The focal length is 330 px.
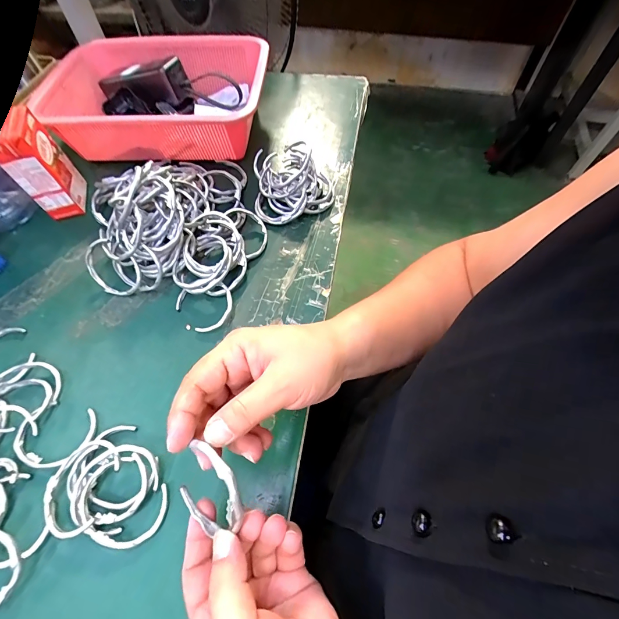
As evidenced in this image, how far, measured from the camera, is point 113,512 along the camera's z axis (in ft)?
0.835

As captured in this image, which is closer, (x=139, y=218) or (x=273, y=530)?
(x=273, y=530)

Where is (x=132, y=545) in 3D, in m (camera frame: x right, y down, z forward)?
(-0.133, 0.177, 0.245)

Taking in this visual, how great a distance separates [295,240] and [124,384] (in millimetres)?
240

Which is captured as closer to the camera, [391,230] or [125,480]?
[125,480]

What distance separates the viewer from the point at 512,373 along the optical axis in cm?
17.2

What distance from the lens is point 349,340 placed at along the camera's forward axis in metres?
0.227

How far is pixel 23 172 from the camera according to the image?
369mm

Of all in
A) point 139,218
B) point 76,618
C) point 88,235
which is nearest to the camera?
point 76,618

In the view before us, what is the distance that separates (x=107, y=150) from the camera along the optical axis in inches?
17.72

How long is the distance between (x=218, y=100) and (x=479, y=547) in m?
0.592

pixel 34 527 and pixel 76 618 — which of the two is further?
pixel 34 527

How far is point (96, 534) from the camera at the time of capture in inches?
9.67

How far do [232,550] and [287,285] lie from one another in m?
0.245

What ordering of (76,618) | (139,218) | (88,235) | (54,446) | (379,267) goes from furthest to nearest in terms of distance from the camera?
1. (379,267)
2. (88,235)
3. (139,218)
4. (54,446)
5. (76,618)

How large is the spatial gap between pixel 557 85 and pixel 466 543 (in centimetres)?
282.1

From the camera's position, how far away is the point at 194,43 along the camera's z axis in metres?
0.489

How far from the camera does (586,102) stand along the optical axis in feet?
4.839

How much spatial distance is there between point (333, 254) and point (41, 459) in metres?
0.341

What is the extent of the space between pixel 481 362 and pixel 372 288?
1086 millimetres

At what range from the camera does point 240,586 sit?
17.1 centimetres

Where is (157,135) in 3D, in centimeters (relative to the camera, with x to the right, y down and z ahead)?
(-19.6, -22.6, 42.3)

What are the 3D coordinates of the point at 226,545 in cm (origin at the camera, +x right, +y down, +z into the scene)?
(-4.6, 13.2, 18.3)
